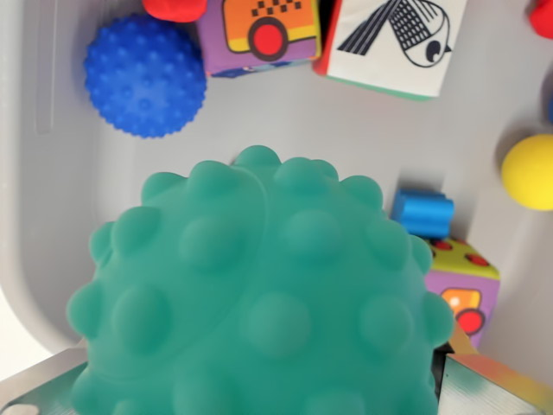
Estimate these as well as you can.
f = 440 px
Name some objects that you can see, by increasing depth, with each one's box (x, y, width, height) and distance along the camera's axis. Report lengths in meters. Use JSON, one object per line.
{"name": "white cube with bird", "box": [315, 0, 152, 99], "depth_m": 0.284}
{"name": "blue spiky ball", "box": [85, 15, 122, 123], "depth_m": 0.290}
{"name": "yellow ball", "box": [502, 134, 51, 76], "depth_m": 0.339}
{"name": "blue plastic block", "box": [391, 189, 63, 50], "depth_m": 0.366}

